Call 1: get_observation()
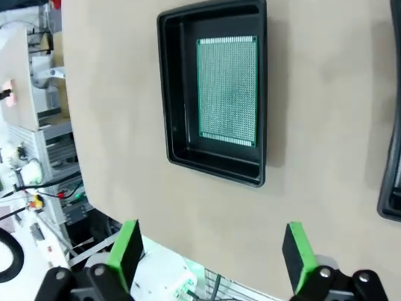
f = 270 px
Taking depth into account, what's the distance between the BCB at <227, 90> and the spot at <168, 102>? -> approx. 7.4 cm
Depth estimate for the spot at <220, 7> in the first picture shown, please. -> approx. 23.5 cm
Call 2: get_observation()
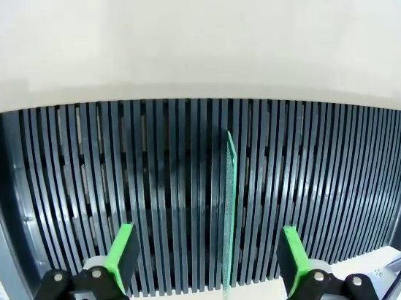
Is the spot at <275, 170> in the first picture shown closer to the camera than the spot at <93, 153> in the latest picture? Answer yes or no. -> no
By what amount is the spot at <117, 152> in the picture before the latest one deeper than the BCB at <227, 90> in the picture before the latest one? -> approx. 18.1 cm
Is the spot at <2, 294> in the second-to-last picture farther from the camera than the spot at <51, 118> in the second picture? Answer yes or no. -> yes
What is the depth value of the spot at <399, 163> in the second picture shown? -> approx. 24.3 cm
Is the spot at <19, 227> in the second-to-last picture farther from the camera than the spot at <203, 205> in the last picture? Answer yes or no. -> yes
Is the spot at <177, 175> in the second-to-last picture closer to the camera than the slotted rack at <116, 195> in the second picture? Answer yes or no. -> no
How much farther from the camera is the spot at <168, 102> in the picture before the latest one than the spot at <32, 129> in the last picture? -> 14.4 cm
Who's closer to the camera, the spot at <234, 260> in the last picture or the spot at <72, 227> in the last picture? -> the spot at <72, 227> in the last picture
